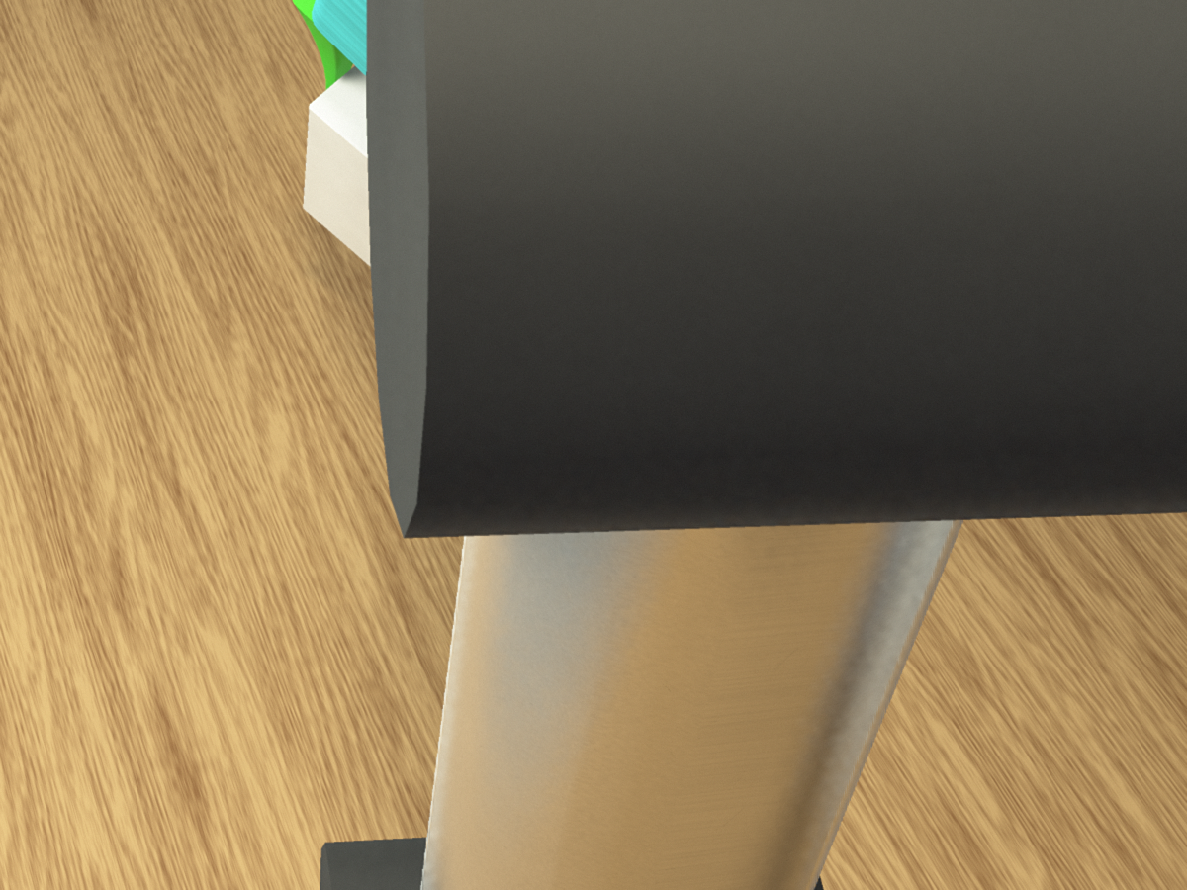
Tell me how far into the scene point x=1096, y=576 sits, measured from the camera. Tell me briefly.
102.3 cm or so.
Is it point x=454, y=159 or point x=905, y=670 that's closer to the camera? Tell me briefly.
Point x=454, y=159, it seems.
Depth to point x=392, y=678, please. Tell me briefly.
Around 94.7 cm.
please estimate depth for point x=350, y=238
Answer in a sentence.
That's 107.1 cm.
